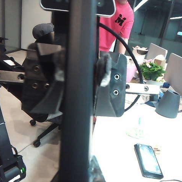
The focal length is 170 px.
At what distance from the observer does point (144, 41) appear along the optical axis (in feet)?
16.57

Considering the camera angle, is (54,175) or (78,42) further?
(54,175)

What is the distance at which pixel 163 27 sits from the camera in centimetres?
487.1

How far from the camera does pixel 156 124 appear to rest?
3.503 feet

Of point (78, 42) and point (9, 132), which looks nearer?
point (78, 42)

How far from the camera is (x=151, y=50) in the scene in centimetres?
301.0

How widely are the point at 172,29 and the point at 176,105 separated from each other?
4.50 metres

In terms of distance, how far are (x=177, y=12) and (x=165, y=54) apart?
3.35 metres

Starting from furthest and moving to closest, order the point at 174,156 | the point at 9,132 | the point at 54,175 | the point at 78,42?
the point at 9,132 → the point at 54,175 → the point at 174,156 → the point at 78,42

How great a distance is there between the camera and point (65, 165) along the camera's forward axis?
0.264 ft

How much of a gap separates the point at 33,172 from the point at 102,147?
1051 mm

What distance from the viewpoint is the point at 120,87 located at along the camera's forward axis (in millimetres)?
155

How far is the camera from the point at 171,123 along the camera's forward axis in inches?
43.64

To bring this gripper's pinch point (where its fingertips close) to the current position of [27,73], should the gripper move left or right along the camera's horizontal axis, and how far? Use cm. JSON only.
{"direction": "left", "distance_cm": 4.9}

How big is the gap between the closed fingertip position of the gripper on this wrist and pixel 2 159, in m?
0.42

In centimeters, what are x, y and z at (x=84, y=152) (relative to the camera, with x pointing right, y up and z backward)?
(-0.3, -2.9, -8.1)

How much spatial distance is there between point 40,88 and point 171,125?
1.10 m

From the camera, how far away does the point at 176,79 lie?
169.3cm

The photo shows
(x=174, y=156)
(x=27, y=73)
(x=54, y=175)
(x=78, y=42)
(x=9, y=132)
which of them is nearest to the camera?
(x=78, y=42)

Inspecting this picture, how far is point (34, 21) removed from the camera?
5180 millimetres

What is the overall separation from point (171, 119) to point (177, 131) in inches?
6.04

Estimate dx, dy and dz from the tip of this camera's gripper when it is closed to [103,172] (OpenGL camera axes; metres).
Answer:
(0.052, -0.268, -0.552)

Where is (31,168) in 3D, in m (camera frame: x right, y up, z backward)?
(-0.531, -0.692, -1.578)

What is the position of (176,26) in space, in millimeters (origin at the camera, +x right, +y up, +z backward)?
(2417, 1847, -4830)

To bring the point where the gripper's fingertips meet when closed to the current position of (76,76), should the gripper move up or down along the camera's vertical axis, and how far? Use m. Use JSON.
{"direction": "up", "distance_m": 0.044}

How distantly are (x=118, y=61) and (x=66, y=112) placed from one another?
8.6 centimetres

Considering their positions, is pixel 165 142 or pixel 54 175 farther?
pixel 54 175
